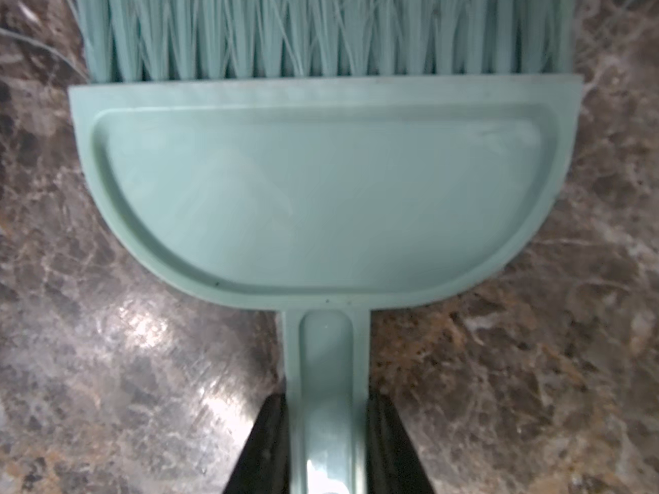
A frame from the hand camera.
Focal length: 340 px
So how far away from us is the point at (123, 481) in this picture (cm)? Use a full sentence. The camera sees the point at (123, 481) at a depth of 10.7 centimetres.
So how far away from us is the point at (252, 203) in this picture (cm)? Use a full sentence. The camera sees the point at (252, 203) at a depth of 8.4 centimetres.
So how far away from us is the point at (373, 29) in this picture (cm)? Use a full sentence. The camera sees the point at (373, 29) at a depth of 7.8 centimetres.
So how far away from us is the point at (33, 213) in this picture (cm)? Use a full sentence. The camera sees the point at (33, 213) at a depth of 9.4 centimetres.
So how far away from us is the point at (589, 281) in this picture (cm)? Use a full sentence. The camera sees the point at (589, 281) at a depth of 9.5 centimetres.
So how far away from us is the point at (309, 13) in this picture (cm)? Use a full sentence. The camera sees the point at (309, 13) at a depth of 7.7 centimetres.
